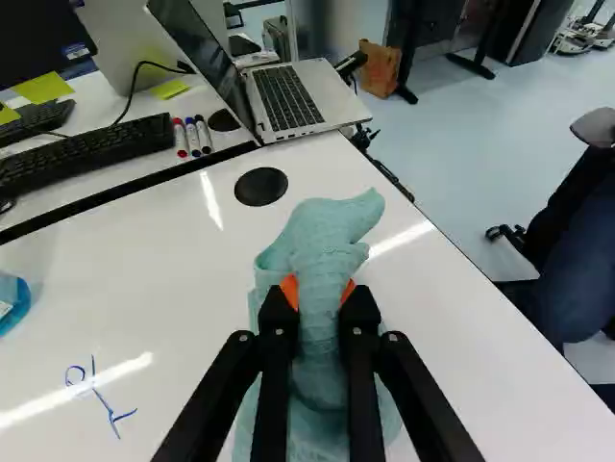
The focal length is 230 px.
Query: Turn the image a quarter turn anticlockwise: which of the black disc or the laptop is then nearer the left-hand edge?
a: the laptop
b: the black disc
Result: a
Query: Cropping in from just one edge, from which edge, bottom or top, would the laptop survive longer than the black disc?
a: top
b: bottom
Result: b
